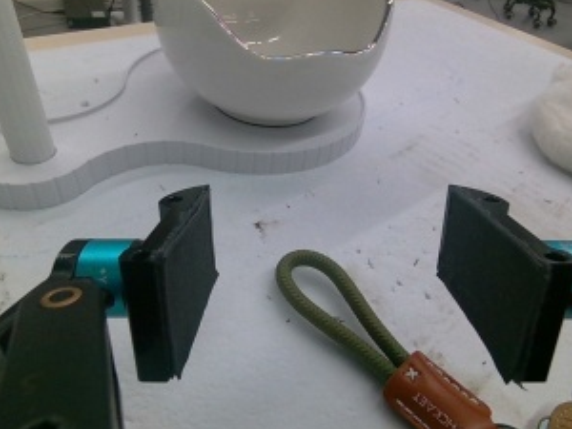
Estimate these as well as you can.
More than 40 centimeters between the camera and the spot at pixel 271,180? True or false?
false
How far is the brown leather tag at 441,401 from me, looking through this camera? I need it in centimeters. Tell me briefly.
The brown leather tag at 441,401 sits about 14.4 centimeters away.
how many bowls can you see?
There is one bowl.
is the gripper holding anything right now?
no, the jaws are open and empty
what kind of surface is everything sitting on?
A white tabletop with some dirt and scuff marks on it.
